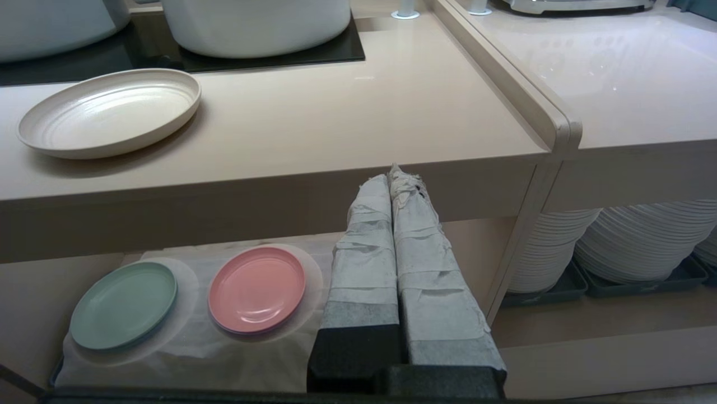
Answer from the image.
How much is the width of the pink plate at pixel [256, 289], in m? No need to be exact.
0.19
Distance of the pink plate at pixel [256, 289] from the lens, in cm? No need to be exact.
73
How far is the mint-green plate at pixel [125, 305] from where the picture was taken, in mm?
721
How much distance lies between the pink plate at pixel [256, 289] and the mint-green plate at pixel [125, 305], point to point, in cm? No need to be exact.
27
